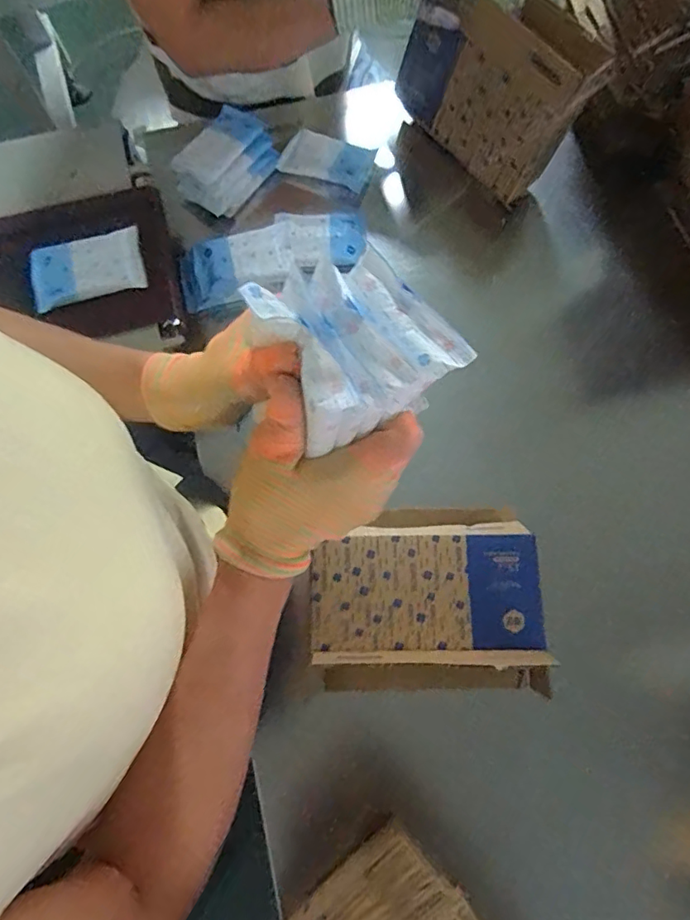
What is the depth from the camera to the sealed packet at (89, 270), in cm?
66.5
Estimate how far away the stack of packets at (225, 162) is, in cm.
78.4
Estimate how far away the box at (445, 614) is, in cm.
61.2
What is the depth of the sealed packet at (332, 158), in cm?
81.6
